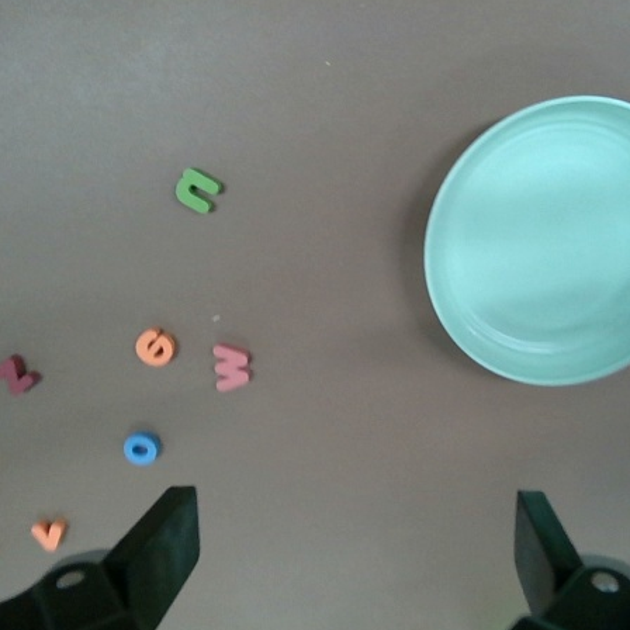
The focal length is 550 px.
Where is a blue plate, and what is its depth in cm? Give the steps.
Location: (570, 232)
Edges: (568, 97), (568, 383)
Size in the image = 383 - 97 = 286 px
Actual size ~ 20.0 cm
Depth = focal length * actual size / size in the image = 550 * 20.0 / 286 = 38.5 cm
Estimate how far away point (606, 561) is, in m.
0.490
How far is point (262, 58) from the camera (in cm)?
34.1
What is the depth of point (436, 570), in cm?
48.3
